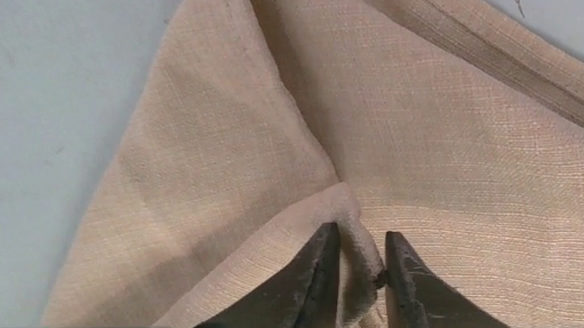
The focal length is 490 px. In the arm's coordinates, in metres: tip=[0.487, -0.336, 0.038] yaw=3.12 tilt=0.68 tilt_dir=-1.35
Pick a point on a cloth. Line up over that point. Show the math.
Cloth: pixel (356, 104)
Going straight down, the gripper lands at: (358, 240)
Gap right in the image ≈ -0.002 m
Gap up in the image ≈ 0.040 m
Image right, in the arm's axes = (cos(yaw), sin(yaw)) = (cos(3.12), sin(3.12)) = (-1.000, 0.022)
Image up, in the arm's axes = (-sin(yaw), cos(yaw)) = (-0.022, -1.000)
Move = gap right × image right + gap up × image up = -0.002 × (-1.000, 0.022) + 0.040 × (-0.022, -1.000) = (0.001, -0.040) m
Goal = tip + move = (0.487, -0.336) + (0.001, -0.040) = (0.488, -0.376) m
Length of the move = √(0.001² + (-0.040)²) = 0.040 m
Already lined up (within 0.02 m)? 0.040 ≥ 0.02, so no
